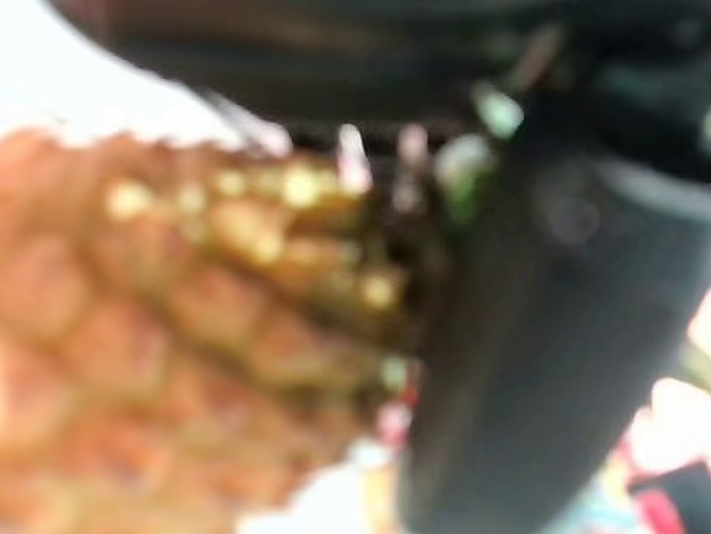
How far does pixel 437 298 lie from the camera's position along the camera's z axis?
83mm

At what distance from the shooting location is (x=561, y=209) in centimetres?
4.9

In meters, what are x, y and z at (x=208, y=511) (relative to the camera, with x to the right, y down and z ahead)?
(-0.033, 0.056, 0.108)

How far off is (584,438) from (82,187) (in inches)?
4.15

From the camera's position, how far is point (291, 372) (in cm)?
9.5

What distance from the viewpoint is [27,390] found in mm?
89

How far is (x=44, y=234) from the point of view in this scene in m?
0.10

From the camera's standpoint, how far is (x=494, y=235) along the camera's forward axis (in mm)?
59

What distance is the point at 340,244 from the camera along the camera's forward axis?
9.7 cm

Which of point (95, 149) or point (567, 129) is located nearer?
point (567, 129)

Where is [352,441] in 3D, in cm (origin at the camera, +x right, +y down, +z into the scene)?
(0.0, 4.1, 10.6)

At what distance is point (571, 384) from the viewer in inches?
2.22

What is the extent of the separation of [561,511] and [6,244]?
0.366 feet

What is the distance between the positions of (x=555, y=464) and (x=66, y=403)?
0.287ft

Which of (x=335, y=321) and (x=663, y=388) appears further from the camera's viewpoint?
(x=335, y=321)

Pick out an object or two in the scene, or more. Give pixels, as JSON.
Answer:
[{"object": "pineapple", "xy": [105, 336]}]

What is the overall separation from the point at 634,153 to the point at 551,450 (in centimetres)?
4.4
